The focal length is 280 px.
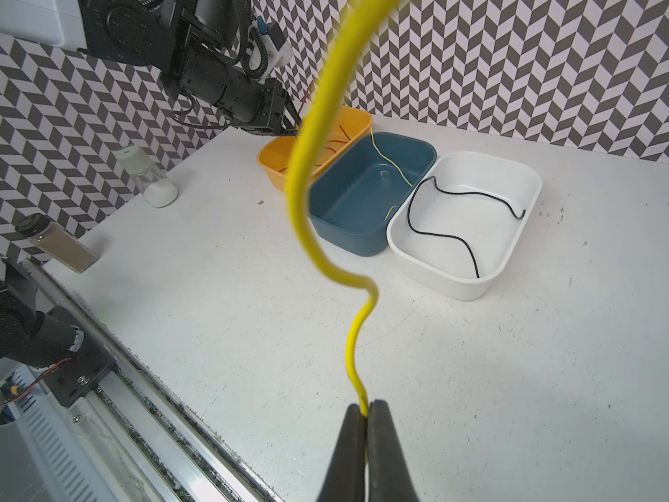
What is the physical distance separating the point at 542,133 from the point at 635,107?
13.4cm

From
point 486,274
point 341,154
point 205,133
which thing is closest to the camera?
point 486,274

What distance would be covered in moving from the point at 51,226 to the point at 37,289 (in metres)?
0.152

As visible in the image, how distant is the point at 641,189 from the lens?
0.434 m

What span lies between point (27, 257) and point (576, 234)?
1053 millimetres

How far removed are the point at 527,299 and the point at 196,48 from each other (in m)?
0.532

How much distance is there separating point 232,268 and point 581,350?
0.538m

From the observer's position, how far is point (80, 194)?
26.83 inches

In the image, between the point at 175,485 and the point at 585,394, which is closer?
the point at 585,394

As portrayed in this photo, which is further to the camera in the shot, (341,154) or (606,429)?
(341,154)

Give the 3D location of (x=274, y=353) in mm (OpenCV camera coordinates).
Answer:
(-86, 143, 414)

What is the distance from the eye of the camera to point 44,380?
1.414 ft

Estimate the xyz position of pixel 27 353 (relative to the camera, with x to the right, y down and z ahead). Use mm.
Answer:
(-404, 127, 395)

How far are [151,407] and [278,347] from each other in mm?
184

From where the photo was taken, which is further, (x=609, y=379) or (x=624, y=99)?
(x=624, y=99)

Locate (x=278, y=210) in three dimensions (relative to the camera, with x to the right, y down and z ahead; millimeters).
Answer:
(-118, -82, 620)

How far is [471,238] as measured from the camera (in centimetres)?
45.9

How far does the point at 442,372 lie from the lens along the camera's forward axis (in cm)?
34.0

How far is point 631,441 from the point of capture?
24.8 cm

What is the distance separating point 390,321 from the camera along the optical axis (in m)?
0.403

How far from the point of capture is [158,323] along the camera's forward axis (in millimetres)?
480

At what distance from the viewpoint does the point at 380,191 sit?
58.6 centimetres

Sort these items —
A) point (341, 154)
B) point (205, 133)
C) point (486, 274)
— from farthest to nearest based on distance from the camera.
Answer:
point (205, 133)
point (341, 154)
point (486, 274)
